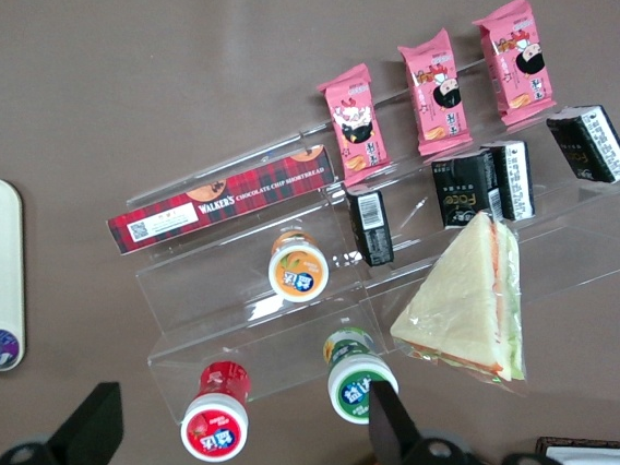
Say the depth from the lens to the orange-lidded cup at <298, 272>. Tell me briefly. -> Somewhere near 38.4 cm.
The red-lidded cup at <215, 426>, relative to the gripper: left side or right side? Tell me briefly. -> Left, no doubt.
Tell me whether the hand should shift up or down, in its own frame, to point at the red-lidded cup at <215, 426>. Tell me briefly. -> You'd move down.
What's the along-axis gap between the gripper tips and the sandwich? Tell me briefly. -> 18.3 cm from the fingertips.
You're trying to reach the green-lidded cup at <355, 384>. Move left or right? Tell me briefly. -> Pretty sure it's right.
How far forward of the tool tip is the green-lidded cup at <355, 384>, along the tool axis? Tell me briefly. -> 17.2 cm along the approach axis.
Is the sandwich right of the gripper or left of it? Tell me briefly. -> My answer: right.
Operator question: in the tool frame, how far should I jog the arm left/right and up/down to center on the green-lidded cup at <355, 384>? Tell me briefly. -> Move the gripper 7.3 cm right and 8.5 cm down.
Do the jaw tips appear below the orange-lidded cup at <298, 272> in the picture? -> Yes.
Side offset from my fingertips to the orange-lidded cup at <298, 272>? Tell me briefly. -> Something like 2.9 cm right.
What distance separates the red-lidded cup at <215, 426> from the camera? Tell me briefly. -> Roughly 34.5 cm.
